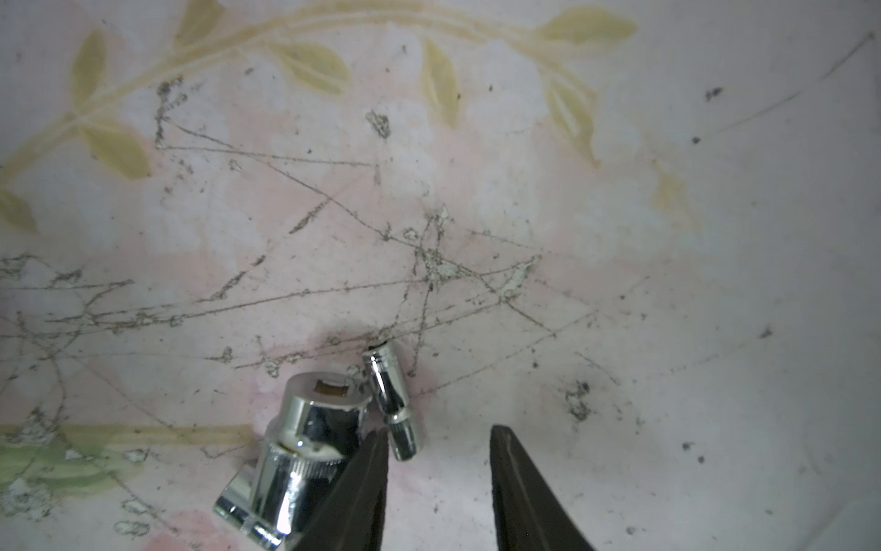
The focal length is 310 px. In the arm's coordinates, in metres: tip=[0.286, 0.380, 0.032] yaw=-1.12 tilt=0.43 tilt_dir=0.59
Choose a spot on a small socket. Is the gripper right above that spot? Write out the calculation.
Small socket: at (393, 406)
Where the gripper would land: (440, 418)
Offset right in the picture ≈ -0.017 m
Offset up in the picture ≈ 0.007 m
Picture right, in the arm's axes = (cos(yaw), sin(yaw)) = (cos(-1.12), sin(-1.12)) = (0.436, -0.900)
Picture up, in the arm's axes = (-sin(yaw), cos(yaw)) = (0.900, 0.436)
Move = offset right * picture right + offset up * picture up = -0.017 * (0.436, -0.900) + 0.007 * (0.900, 0.436) = (-0.001, 0.018) m
Goal = tip + move = (0.286, 0.380) + (-0.001, 0.018) = (0.285, 0.398) m
Length of the move = sqrt((-0.001)^2 + 0.018^2) = 0.018 m
Lined up (within 0.02 m)? 0.018 < 0.02, so yes
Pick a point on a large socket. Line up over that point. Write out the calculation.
Large socket: at (305, 443)
Where the gripper would land: (440, 418)
Offset right in the picture ≈ -0.040 m
Offset up in the picture ≈ 0.002 m
Picture right, in the arm's axes = (cos(yaw), sin(yaw)) = (cos(-1.12), sin(-1.12)) = (0.436, -0.900)
Picture up, in the arm's axes = (-sin(yaw), cos(yaw)) = (0.900, 0.436)
Move = offset right * picture right + offset up * picture up = -0.040 * (0.436, -0.900) + 0.002 * (0.900, 0.436) = (-0.016, 0.037) m
Goal = tip + move = (0.286, 0.380) + (-0.016, 0.037) = (0.270, 0.417) m
Length of the move = sqrt((-0.016)^2 + 0.037^2) = 0.040 m
Lined up before the move (within 0.02 m)? 0.040 >= 0.02, so no
